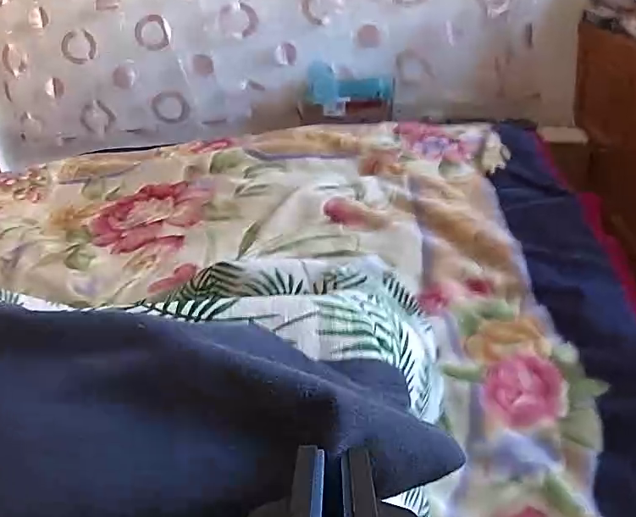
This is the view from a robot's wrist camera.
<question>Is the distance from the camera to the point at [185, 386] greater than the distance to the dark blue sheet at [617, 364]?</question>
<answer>No.</answer>
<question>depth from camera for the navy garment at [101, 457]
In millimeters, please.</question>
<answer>137 mm.</answer>
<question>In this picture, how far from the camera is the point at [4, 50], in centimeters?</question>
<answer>178.3 cm.</answer>
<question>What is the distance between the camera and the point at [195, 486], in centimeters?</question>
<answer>12.8 cm.</answer>
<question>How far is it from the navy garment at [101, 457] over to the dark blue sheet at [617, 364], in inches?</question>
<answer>24.1 in.</answer>
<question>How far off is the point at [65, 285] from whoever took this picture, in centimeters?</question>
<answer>81.4 cm.</answer>
